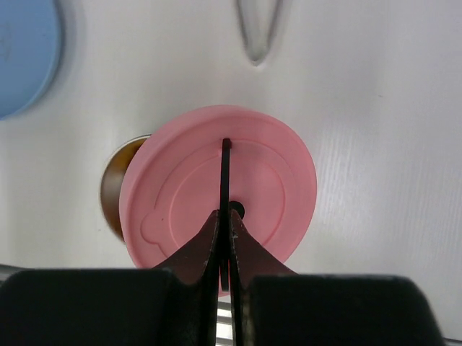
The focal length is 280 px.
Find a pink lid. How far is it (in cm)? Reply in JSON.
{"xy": [170, 185], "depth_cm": 15.8}
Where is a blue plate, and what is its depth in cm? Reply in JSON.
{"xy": [29, 21], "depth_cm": 32.1}
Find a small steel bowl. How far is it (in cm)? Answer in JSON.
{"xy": [114, 172], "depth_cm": 26.9}
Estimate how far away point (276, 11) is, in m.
0.287
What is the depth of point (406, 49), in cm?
27.5
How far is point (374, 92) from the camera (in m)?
0.285
